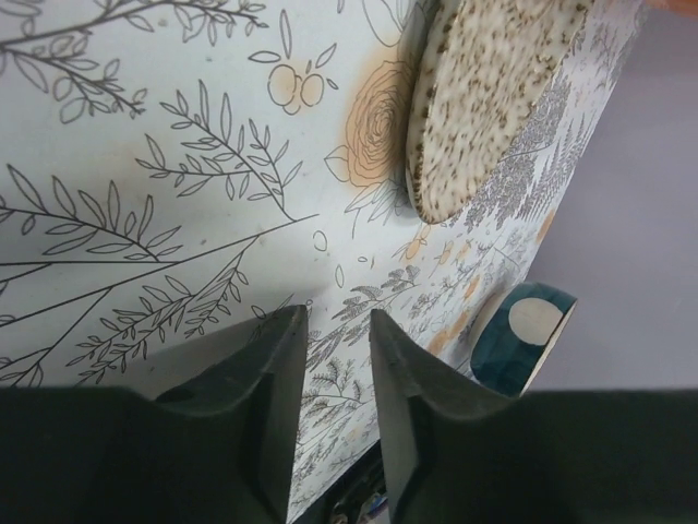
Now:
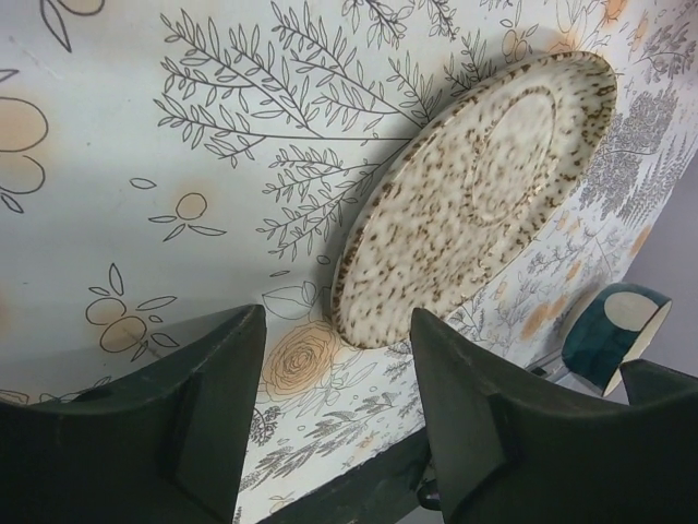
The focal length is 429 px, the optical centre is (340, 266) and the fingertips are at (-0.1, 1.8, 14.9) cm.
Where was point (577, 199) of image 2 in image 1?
[462, 224]
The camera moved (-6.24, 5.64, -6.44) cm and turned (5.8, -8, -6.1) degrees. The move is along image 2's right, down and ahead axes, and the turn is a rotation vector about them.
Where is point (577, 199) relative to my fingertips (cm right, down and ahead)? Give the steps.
Same point in image 1: (462, 224)
Lens distortion: small
Corrected for the turn = (462, 224) rotated by (-5.8, 8, 6.1) degrees = (531, 284)
Shift in y = 284 - 199 = 85 px
Pixels from centre = 284 - 266 = 18 px
Depth = (focal length * move down - pixels from centre * move ahead) / shift = (429 * 5.64 - 18 * (-6.44)) / 85 = (2419.56 - (-115.92)) / 85 = 2535.48 / 85 = 29.8 cm
Right of the camera ~ 16.6 cm
Down from the camera ~ -4.7 cm
Offset = (right, down, depth) - fingertips = (16.6, -4.7, 29.8) - (-0.1, 1.8, 14.9) = (16.7, -6.5, 14.9) cm
Is that point where the fingertips would close? no
